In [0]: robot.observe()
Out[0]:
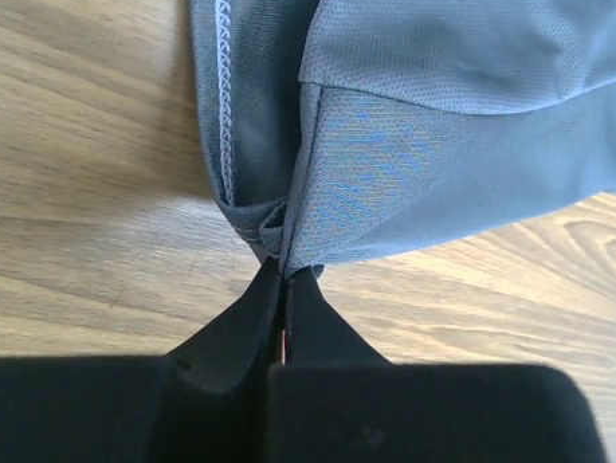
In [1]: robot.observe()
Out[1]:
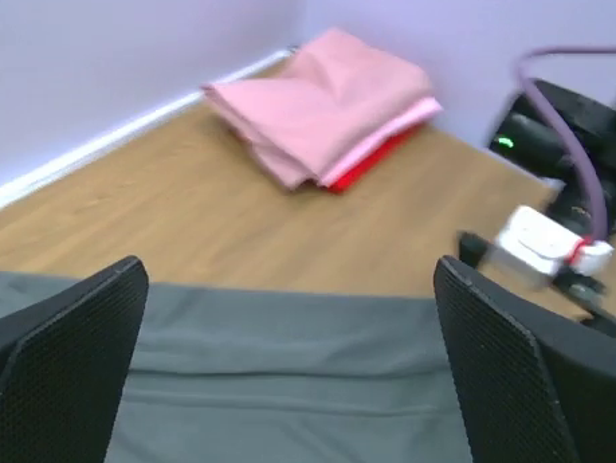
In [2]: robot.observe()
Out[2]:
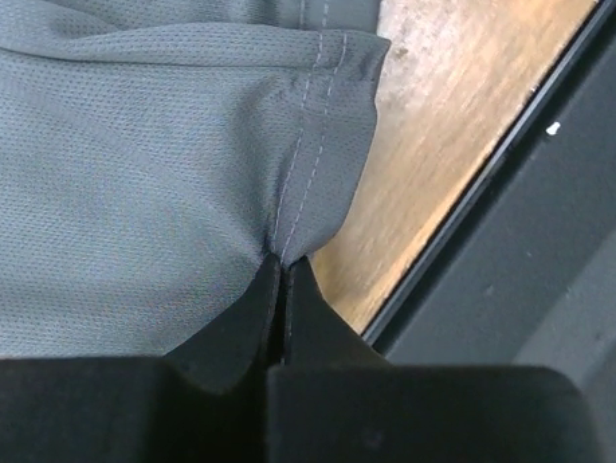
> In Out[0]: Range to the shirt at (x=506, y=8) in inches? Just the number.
7.1
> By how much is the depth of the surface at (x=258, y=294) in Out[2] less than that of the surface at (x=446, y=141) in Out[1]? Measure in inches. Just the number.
26.9
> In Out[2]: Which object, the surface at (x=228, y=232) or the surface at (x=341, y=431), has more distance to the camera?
surface at (x=228, y=232)
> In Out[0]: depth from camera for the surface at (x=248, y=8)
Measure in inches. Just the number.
5.6
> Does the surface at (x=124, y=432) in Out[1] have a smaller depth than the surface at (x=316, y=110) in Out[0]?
no
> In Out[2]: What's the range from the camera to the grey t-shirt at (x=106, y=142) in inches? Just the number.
5.4
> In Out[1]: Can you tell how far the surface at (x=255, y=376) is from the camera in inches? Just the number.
20.0
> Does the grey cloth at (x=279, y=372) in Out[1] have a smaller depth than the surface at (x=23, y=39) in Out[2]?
no
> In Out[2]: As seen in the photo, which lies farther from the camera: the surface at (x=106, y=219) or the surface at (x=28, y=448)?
surface at (x=106, y=219)
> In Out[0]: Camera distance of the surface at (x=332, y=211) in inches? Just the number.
6.2
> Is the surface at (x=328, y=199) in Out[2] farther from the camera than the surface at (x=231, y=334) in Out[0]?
yes
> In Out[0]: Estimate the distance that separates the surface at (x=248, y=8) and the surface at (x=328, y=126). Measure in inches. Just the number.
1.6
